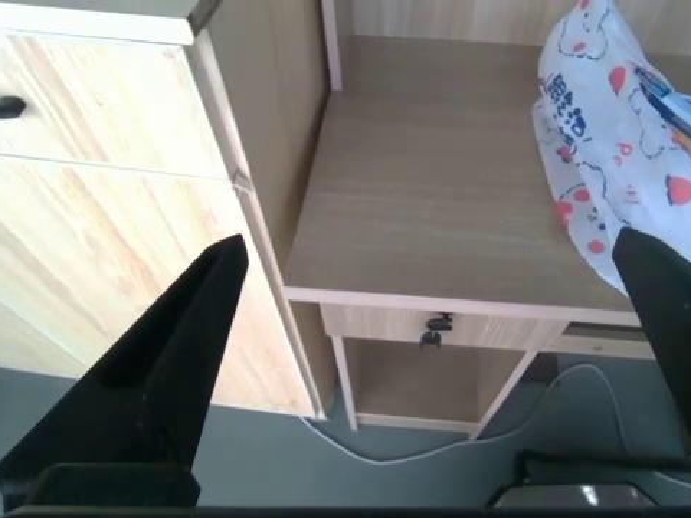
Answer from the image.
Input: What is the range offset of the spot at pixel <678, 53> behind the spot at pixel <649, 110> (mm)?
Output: 273
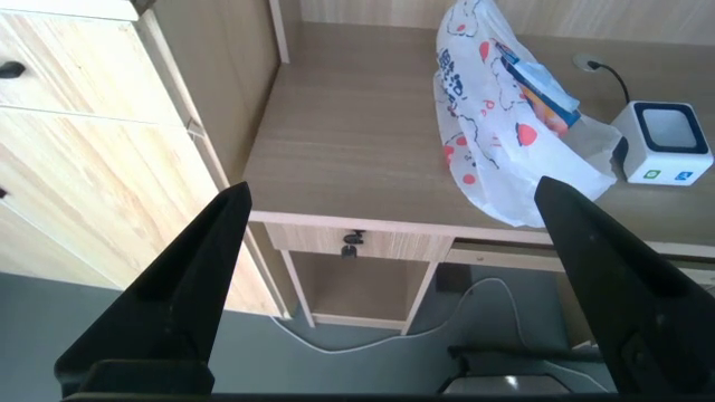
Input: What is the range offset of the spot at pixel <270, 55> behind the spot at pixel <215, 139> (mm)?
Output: 149
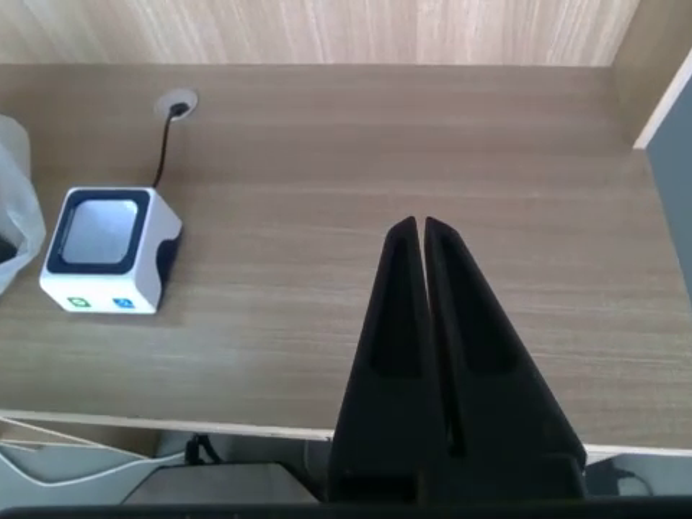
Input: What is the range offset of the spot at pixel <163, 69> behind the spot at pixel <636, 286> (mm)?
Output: 230
